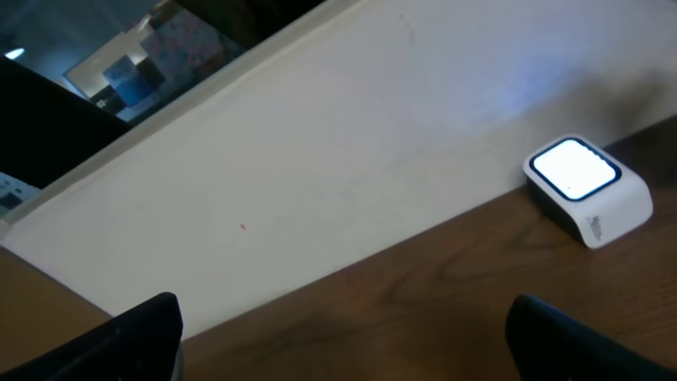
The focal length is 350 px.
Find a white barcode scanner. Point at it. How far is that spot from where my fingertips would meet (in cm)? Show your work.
Where the fingertips would meet: pixel (337, 312), depth ≈ 9.5 cm
White barcode scanner: pixel (588, 192), depth ≈ 40.1 cm
Ahead = object depth - fingertip depth = 40.1 - 9.5 = 30.6 cm
Right of the fingertips ≈ 29.3 cm
Down from the fingertips ≈ -3.2 cm
Straight-line distance = sqrt(ahead^2 + right^2 + down^2) = sqrt(30.6^2 + 29.3^2 + (-3.2)^2) = 42.5 cm
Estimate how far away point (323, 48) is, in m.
0.42
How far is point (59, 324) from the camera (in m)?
0.56
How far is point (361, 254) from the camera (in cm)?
60.3
